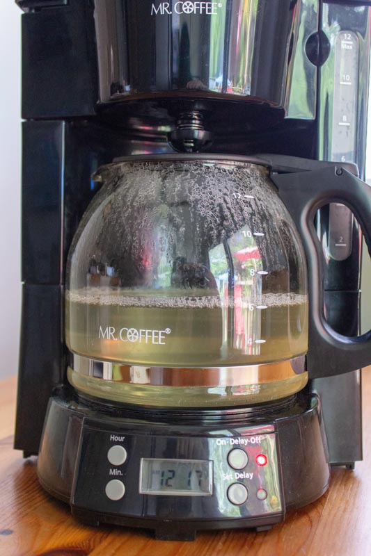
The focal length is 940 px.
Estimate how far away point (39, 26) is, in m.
0.641
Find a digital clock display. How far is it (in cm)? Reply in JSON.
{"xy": [176, 477], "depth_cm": 55.5}
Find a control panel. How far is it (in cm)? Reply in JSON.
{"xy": [179, 473], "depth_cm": 55.5}
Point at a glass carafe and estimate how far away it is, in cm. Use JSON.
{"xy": [186, 286], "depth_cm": 58.2}
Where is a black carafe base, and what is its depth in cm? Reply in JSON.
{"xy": [184, 464], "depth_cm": 55.8}
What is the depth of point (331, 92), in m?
0.641
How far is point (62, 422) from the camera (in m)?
0.606
